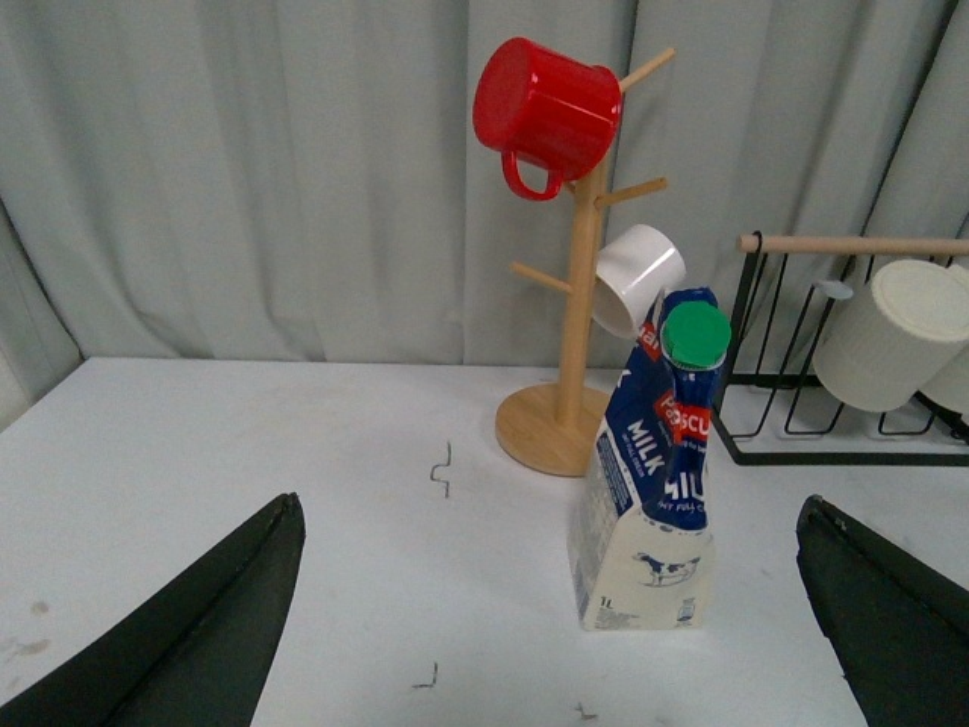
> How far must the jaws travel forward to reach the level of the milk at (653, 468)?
~0.178 metres
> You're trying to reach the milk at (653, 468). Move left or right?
right
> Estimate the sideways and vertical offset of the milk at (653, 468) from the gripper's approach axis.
right: 0.082 metres; down: 0.137 metres
